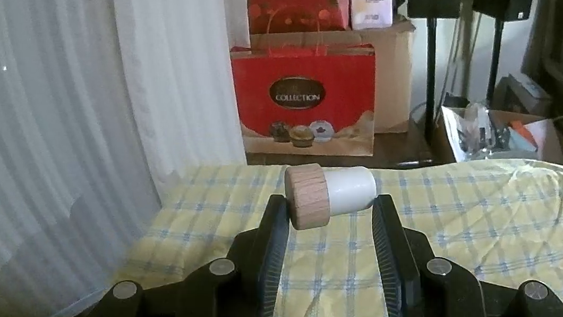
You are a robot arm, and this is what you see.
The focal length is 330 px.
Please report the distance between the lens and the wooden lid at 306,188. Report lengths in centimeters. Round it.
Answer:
Looks like 11 centimeters.
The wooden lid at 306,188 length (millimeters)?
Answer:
My estimate is 23 millimeters.
